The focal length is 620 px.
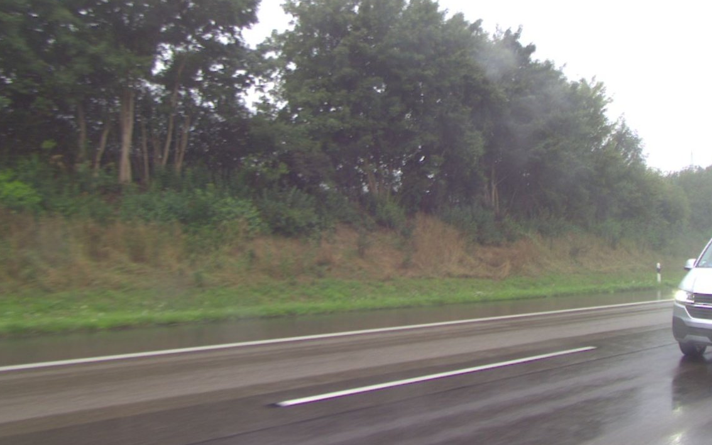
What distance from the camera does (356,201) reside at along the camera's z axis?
25.5 metres

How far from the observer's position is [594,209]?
37.5 m

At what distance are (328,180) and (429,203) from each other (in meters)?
7.82

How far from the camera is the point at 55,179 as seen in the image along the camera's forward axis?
18.6 metres

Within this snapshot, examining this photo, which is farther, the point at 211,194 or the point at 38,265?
the point at 211,194

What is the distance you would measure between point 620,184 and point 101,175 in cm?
2959

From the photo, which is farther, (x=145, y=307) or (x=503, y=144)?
(x=503, y=144)

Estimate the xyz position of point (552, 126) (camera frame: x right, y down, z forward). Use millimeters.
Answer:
(10217, -4775, 32682)

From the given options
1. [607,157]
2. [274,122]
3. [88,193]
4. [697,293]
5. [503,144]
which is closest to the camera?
[697,293]

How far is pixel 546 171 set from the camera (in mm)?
35272

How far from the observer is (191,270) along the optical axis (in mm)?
17897

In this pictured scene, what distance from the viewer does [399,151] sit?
27.5 metres

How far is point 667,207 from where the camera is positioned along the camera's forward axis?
43910mm

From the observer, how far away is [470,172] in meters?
31.8

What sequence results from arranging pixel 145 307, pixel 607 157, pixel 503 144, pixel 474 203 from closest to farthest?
1. pixel 145 307
2. pixel 474 203
3. pixel 503 144
4. pixel 607 157

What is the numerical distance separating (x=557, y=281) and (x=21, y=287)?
21.0 m

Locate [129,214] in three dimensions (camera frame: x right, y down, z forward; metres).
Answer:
(-6.52, -0.21, 18.04)

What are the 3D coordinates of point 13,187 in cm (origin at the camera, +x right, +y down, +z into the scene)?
(-895, -88, 1643)

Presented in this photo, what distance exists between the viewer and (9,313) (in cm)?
1311

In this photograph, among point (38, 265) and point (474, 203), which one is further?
point (474, 203)

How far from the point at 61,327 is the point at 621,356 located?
1004 cm

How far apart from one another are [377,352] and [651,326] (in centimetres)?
648

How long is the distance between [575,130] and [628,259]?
767 centimetres
